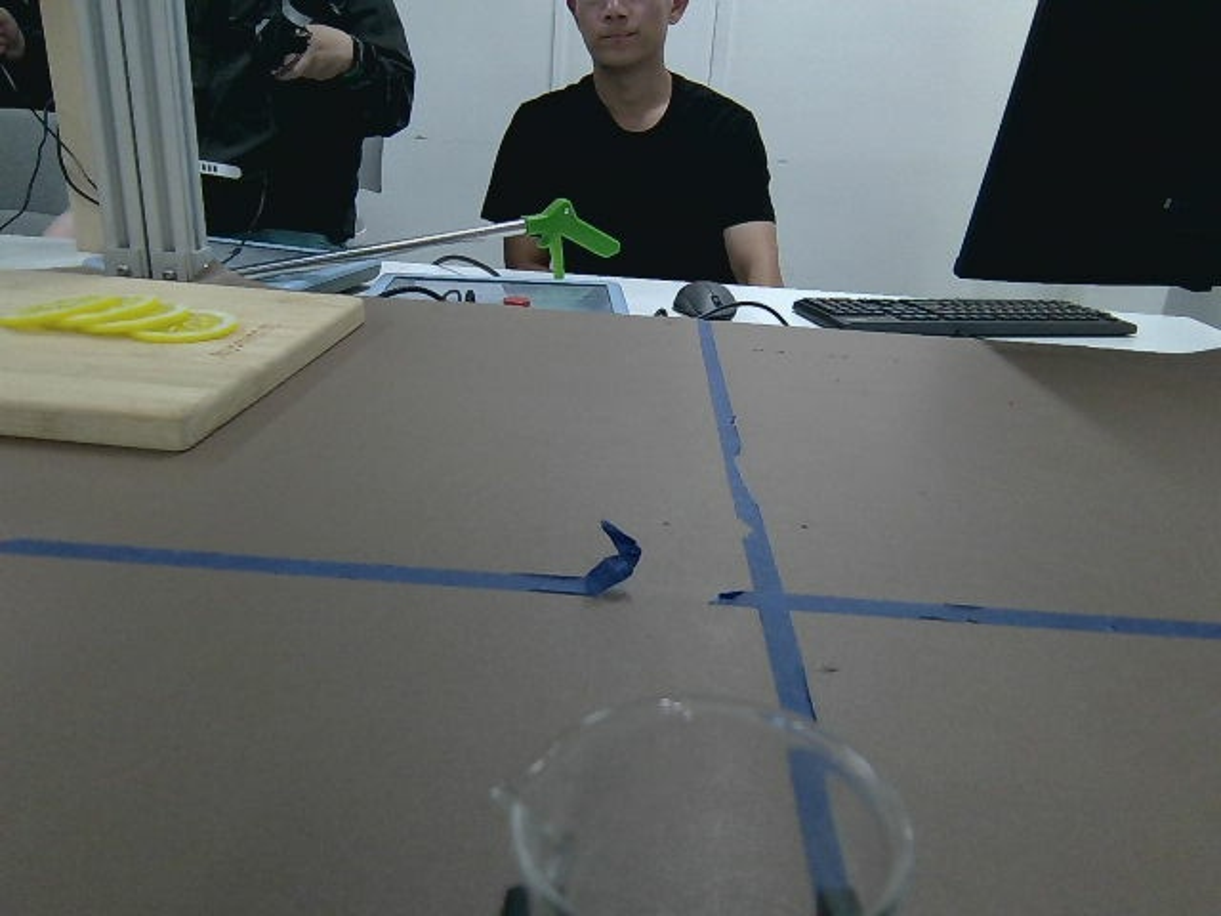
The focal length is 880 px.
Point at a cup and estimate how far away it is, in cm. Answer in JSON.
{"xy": [676, 806], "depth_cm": 21.0}
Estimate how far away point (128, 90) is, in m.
0.585
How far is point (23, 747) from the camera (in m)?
0.210
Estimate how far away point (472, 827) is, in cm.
19.7
